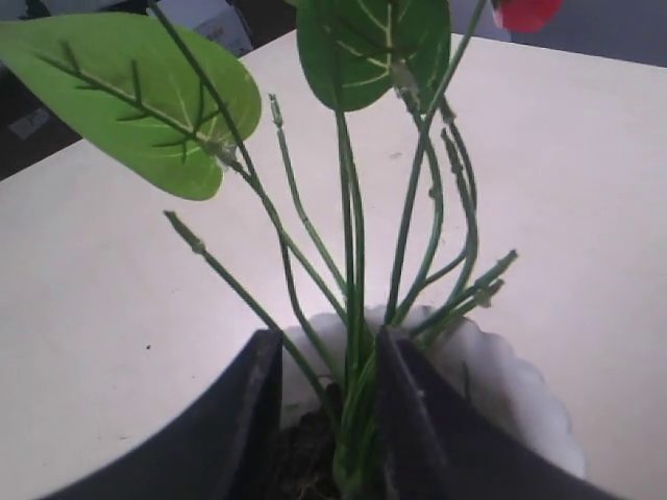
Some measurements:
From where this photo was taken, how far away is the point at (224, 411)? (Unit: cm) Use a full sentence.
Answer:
Looking through the camera, the point at (224, 411) is about 8.1 cm away.
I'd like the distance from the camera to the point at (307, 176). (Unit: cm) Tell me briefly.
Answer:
The point at (307, 176) is at a depth of 43.9 cm.
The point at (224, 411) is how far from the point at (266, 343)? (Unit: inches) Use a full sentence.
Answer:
The distance of the point at (266, 343) from the point at (224, 411) is about 1.0 in.
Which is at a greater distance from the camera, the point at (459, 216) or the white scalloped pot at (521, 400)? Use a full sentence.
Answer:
In this photo, of the point at (459, 216) and the white scalloped pot at (521, 400), the more distant one is the point at (459, 216).
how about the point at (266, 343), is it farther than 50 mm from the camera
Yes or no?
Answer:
Yes.
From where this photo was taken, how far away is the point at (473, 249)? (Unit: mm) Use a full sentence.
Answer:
Looking through the camera, the point at (473, 249) is about 320 mm away.
